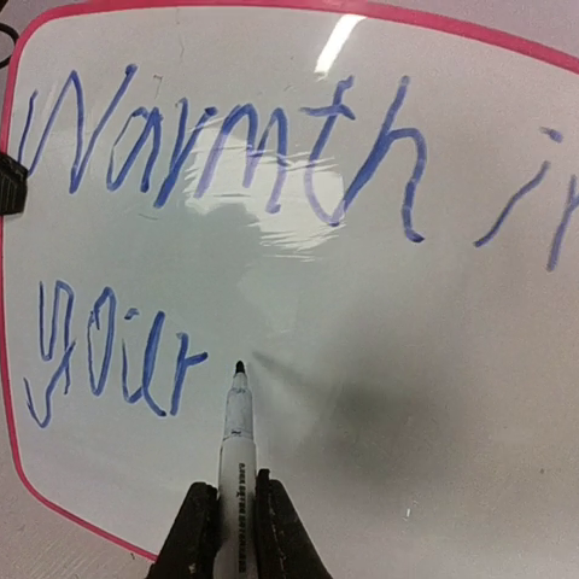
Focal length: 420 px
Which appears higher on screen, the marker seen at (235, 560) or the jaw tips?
the jaw tips
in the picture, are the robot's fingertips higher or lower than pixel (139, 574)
higher
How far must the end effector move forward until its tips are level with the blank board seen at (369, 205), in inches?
2.5 inches
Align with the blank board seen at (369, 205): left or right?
right
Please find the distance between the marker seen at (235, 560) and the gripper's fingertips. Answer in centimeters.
2.2 centimeters
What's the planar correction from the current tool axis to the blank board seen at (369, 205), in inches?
right by 1.6 inches and up by 2.2 inches
